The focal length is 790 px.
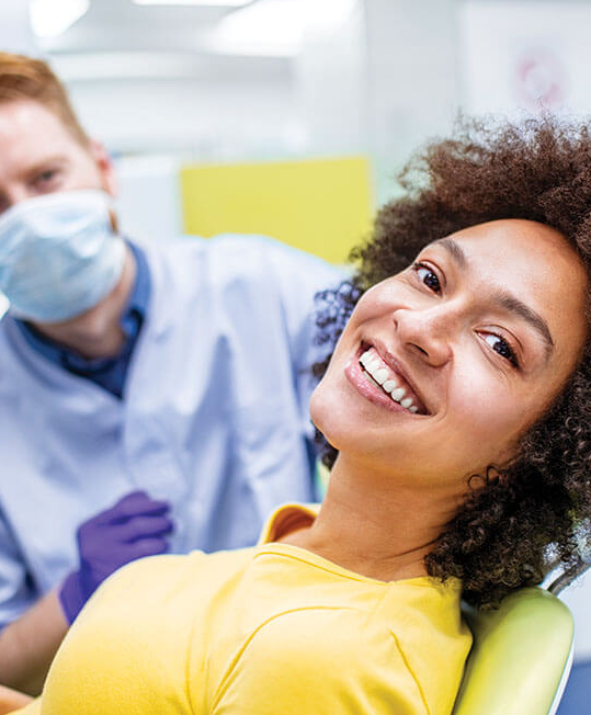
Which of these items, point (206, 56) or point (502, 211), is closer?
point (502, 211)

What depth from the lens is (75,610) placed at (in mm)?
1233

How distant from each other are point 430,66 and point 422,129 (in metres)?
0.26

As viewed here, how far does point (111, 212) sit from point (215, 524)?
0.63 m

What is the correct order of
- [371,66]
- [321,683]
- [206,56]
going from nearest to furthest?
[321,683] → [371,66] → [206,56]

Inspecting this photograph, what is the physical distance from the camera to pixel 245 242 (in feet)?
5.46

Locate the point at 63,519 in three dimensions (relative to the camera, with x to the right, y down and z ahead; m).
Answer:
(-0.41, 0.28, 1.39)

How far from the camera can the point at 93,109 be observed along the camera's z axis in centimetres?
729

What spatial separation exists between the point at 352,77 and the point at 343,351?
92.1 inches

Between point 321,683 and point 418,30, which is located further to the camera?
point 418,30

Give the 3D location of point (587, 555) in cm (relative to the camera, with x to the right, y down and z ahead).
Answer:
(33, 23, 90)

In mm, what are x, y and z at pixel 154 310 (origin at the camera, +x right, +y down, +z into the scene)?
(-271, -89, 1520)

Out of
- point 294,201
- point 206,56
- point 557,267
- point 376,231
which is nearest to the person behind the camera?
point 557,267

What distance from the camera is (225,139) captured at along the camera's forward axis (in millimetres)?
6718

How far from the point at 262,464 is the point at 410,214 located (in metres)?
0.55

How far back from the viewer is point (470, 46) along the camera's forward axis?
317 cm

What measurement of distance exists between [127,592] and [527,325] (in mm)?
558

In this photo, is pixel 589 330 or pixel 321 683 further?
pixel 589 330

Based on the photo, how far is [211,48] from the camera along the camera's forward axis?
21.1 feet

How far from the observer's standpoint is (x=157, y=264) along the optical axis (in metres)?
1.61

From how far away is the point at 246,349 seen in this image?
152 centimetres

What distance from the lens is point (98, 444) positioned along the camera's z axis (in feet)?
4.77

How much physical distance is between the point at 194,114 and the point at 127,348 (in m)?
6.41
